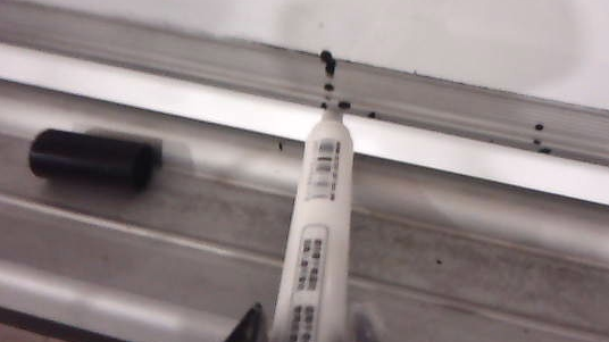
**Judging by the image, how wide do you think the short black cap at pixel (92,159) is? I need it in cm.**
1.6 cm

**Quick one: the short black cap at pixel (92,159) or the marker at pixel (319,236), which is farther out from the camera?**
the short black cap

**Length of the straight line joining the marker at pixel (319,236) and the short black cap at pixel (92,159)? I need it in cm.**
8.0 cm

